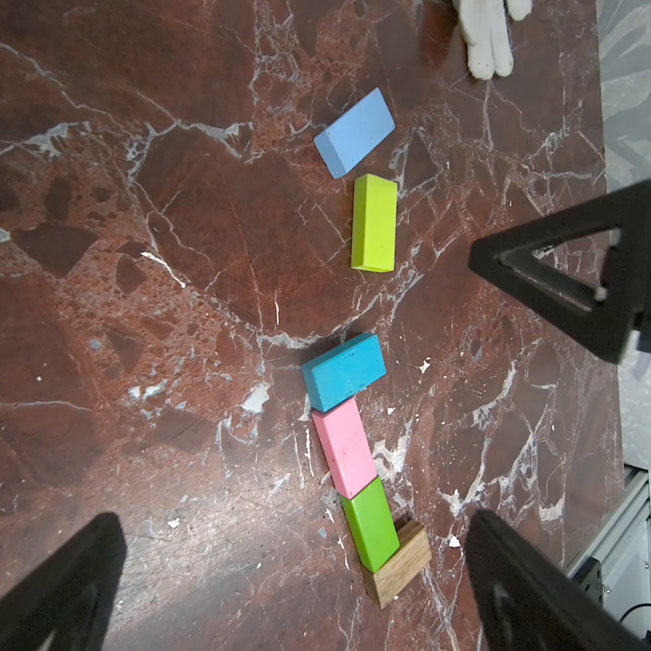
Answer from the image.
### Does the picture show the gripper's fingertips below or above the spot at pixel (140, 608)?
above

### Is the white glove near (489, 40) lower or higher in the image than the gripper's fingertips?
higher

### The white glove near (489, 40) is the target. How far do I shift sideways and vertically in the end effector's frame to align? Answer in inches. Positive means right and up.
[+7, +6]

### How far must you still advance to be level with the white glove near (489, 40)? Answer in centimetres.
35

